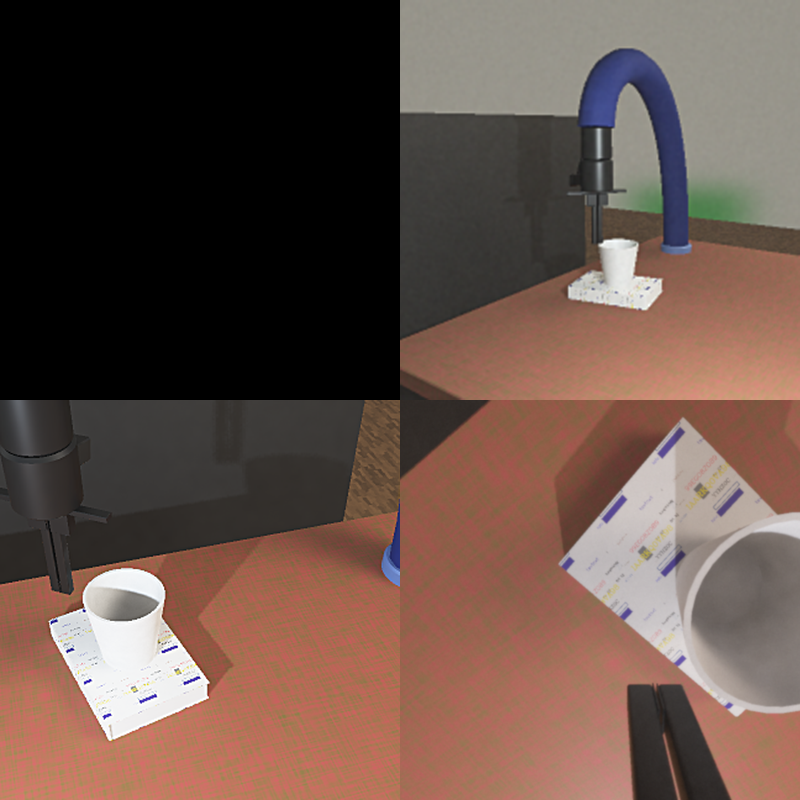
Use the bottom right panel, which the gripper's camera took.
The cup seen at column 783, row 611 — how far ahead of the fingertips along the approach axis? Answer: Moving straight along its axis, the tool tip reaches the level of the cup seen at column 783, row 611 after 68 mm.
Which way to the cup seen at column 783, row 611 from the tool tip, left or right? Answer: Relative to my fingers, the cup seen at column 783, row 611 is on my right.
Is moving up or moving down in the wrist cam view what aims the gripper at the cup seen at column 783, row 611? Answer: In the camera picture, the vertical way to aim at the cup seen at column 783, row 611 is up.
